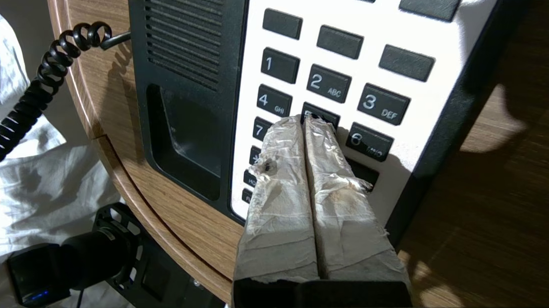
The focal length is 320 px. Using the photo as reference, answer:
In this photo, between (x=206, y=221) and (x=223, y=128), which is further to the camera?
(x=206, y=221)

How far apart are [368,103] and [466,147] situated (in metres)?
0.049

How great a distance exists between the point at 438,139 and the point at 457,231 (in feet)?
0.197

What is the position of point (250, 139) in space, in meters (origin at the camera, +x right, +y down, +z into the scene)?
(-0.011, -0.006, 0.143)

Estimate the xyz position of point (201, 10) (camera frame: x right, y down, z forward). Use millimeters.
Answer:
(-30, -58, 128)

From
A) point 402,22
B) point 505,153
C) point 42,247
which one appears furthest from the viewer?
point 42,247

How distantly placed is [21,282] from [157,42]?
0.439 m

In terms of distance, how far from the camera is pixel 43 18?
19.43 inches

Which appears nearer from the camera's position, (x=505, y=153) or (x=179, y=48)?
(x=505, y=153)

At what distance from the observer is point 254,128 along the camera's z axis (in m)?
0.139

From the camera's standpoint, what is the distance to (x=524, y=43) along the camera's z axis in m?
0.103

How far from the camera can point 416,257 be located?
15.7cm

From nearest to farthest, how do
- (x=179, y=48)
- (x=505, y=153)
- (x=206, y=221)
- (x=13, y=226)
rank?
(x=505, y=153) < (x=179, y=48) < (x=206, y=221) < (x=13, y=226)

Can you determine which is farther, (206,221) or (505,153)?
(206,221)

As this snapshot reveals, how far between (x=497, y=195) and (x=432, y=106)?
5.6 cm

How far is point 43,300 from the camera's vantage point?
432mm

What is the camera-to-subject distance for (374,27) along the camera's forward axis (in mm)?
97

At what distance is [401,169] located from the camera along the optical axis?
0.376 ft

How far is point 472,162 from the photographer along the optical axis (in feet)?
0.414

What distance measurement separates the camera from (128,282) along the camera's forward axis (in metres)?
0.551

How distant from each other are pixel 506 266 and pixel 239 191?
0.399 feet

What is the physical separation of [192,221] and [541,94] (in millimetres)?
220

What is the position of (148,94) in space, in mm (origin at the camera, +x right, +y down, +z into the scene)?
(-67, -31, 169)
